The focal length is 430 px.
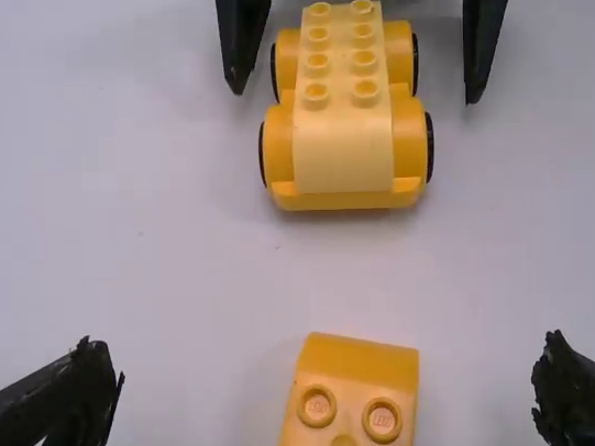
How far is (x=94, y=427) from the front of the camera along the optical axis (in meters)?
0.09

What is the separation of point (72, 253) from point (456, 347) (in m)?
0.14

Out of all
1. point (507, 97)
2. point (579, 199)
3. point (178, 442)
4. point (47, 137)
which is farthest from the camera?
point (47, 137)

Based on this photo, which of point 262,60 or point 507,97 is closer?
point 507,97

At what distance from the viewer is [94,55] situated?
23.8 cm

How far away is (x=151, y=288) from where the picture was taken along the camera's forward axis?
0.16 m

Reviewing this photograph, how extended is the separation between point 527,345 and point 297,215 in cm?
8.9

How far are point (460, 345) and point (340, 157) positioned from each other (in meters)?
0.07

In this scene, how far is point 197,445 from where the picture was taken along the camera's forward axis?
0.415 feet

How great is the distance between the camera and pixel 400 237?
15.4 centimetres

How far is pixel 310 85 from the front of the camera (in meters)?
0.14

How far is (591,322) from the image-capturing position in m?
0.13

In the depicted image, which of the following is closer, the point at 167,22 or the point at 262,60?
the point at 262,60

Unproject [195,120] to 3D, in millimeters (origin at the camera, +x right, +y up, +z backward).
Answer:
(-47, 48, -200)

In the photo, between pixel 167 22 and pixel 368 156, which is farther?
pixel 167 22

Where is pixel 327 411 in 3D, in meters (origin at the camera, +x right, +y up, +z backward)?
(0.007, -0.046, -0.105)

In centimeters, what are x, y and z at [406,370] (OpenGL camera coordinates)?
(2.8, -3.8, -11.0)

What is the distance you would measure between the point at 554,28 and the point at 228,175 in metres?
0.18

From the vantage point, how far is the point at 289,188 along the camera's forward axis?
0.481 feet

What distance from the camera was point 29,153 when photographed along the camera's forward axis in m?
0.20

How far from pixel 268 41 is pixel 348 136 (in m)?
0.12

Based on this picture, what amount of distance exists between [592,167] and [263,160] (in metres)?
0.13

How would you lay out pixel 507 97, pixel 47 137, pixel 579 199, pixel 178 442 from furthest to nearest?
pixel 47 137
pixel 507 97
pixel 579 199
pixel 178 442
